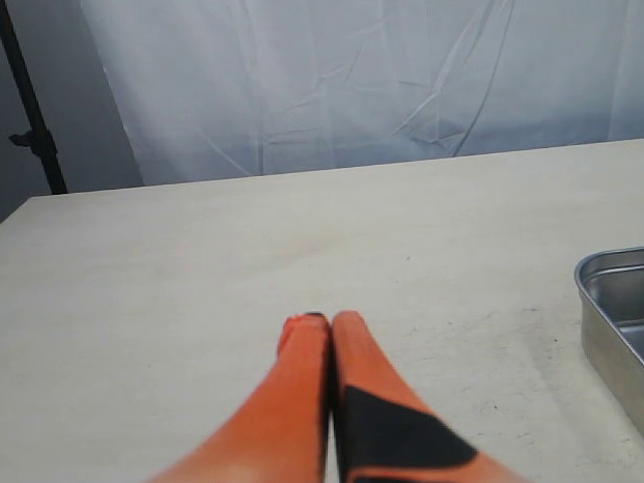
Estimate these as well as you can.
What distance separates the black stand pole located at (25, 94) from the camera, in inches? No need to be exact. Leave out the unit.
27
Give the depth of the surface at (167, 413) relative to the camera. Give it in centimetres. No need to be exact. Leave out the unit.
36
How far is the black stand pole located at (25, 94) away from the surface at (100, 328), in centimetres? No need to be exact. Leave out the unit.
42
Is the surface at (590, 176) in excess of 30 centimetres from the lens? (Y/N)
Y
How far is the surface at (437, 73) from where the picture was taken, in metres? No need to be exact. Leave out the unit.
0.68
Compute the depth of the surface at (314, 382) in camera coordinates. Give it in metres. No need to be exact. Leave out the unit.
0.09
